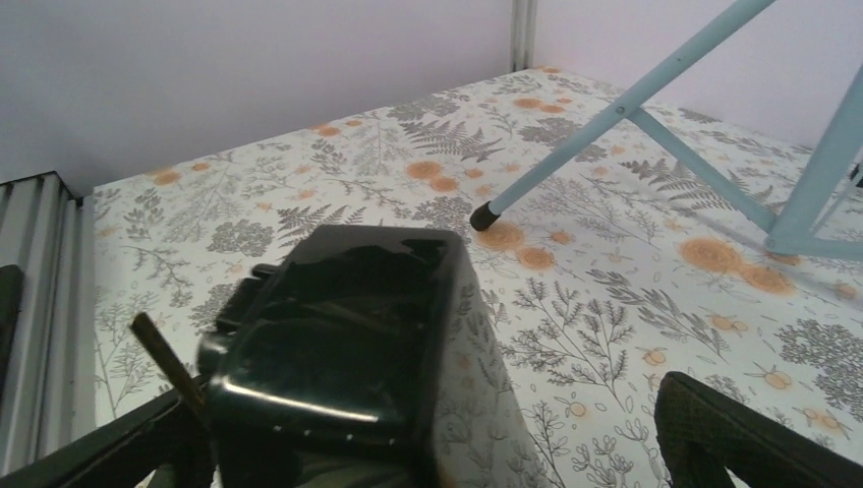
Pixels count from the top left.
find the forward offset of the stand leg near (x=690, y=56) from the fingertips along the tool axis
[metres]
0.208 m
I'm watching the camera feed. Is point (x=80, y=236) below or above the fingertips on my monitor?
above
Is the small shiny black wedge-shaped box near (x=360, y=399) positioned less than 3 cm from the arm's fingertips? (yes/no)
no
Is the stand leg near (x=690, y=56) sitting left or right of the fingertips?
right
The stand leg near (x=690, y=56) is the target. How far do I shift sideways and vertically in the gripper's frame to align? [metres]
right by 0.142 m and up by 0.064 m
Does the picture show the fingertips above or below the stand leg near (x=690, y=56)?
below
